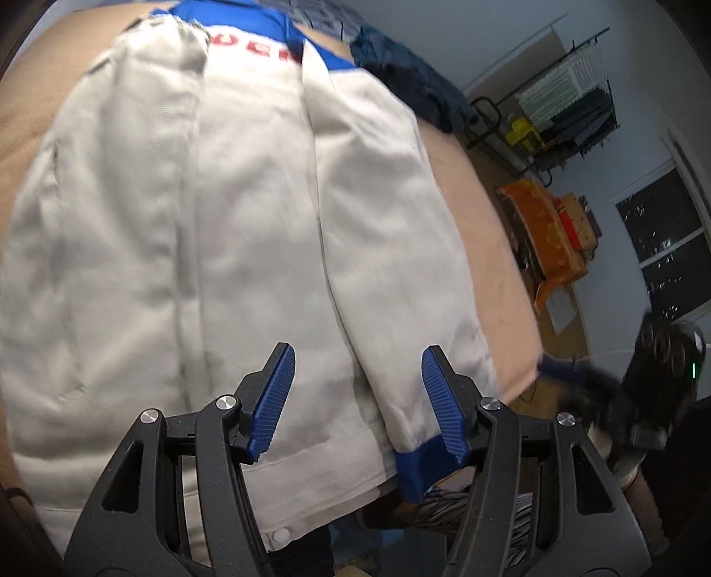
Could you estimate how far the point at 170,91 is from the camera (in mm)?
146

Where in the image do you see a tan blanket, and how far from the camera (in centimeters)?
(484, 231), 42.8 centimeters

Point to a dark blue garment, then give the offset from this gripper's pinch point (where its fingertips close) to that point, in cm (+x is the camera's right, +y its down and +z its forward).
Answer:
[413, 84], offset (10.8, -41.6, 28.8)

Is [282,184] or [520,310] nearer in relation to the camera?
[282,184]

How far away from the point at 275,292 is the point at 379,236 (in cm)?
11.7

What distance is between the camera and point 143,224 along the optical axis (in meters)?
0.129

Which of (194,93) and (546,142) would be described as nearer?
(194,93)

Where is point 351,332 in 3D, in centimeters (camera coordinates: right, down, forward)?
(-0.4, 3.8, 19.8)

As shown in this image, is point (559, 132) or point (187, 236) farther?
point (559, 132)

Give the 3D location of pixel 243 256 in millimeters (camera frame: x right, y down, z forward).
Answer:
(-76, -17, 170)

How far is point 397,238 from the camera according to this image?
0.259m

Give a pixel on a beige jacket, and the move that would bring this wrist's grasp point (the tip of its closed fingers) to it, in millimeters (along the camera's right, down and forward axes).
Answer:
[231, 213], offset (-90, -83, 45)

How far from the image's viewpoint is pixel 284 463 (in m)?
0.134

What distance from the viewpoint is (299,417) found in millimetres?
152

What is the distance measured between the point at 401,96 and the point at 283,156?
35.2cm

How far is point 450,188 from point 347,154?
224 mm

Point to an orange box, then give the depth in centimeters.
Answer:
(546, 226), 145.7 centimeters

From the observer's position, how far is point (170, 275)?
14.0cm

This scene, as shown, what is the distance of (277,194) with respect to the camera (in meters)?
0.205

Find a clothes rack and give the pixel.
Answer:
[565,111]

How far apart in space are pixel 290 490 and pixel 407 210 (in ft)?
0.877

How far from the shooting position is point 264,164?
208 mm
